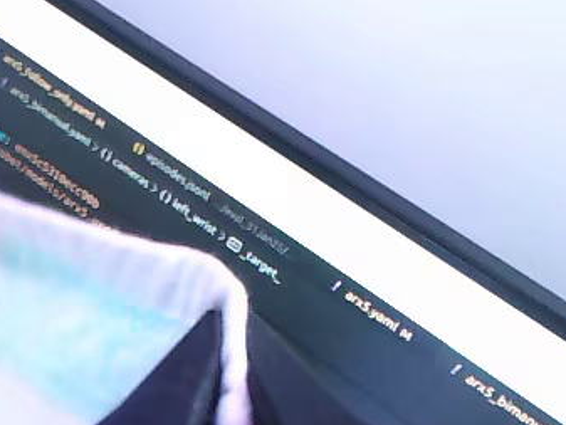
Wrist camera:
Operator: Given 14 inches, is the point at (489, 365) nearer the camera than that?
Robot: yes
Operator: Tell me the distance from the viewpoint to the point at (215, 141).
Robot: 10 inches
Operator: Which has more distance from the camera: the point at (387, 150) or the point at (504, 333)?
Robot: the point at (387, 150)
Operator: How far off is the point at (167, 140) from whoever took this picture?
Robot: 10 inches
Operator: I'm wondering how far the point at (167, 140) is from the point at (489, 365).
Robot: 5 inches
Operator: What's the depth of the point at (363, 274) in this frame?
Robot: 10 inches
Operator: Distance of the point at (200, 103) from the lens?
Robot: 10 inches
